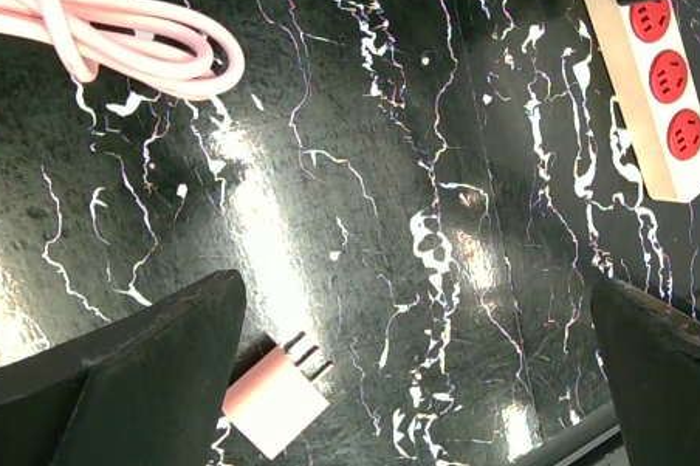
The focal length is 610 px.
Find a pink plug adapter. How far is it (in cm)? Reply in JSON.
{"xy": [274, 400], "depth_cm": 31.4}
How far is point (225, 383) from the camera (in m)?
0.138
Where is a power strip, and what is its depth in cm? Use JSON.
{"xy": [638, 36], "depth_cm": 39.4}
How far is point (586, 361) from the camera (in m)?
0.454
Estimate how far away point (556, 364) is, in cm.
44.1
